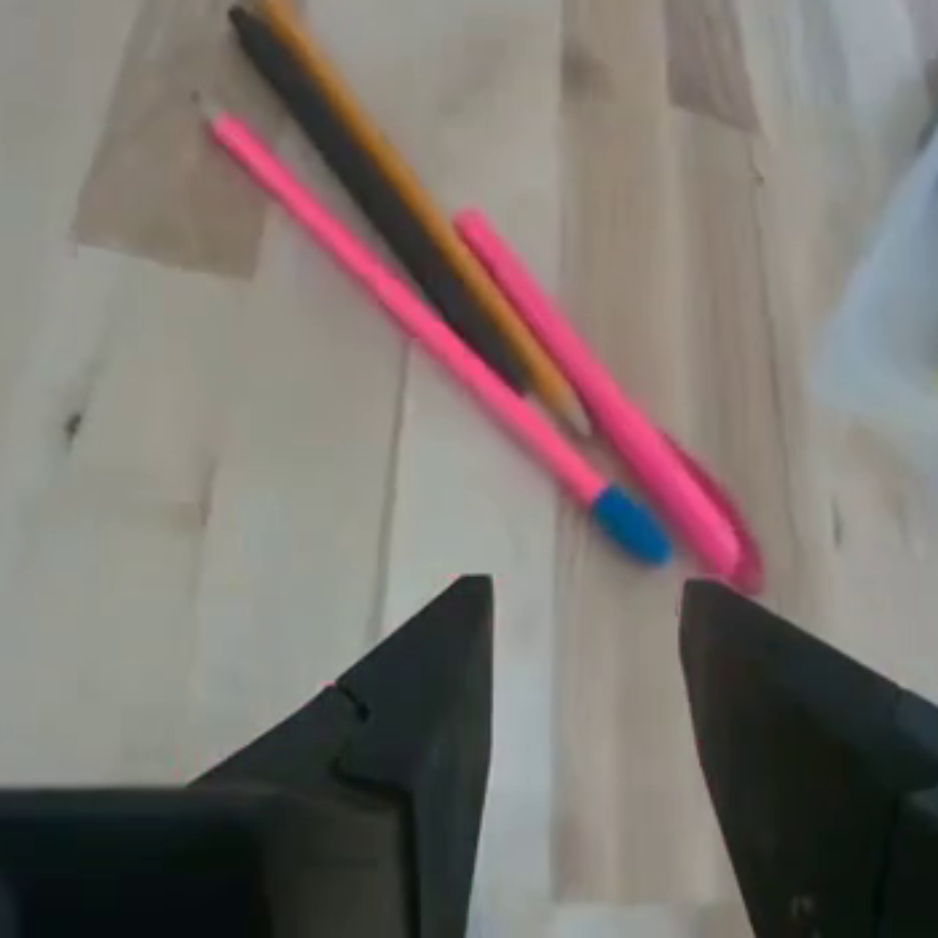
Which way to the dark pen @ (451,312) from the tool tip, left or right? left
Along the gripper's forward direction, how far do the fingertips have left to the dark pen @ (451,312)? 14.7cm
